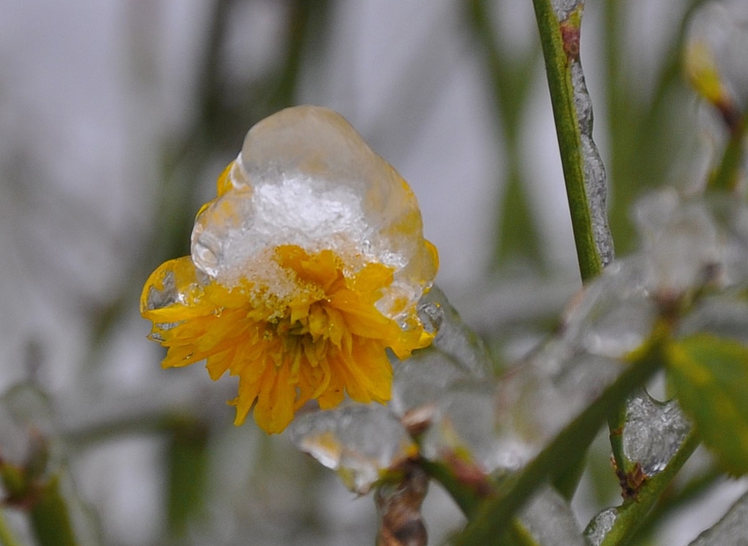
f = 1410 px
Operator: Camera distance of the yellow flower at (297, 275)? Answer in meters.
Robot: 0.181m
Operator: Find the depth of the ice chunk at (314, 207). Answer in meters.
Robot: 0.176m
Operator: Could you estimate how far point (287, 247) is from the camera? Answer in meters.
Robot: 0.179m
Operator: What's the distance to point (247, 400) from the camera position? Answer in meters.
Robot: 0.180m
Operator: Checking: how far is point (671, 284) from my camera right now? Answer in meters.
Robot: 0.130m
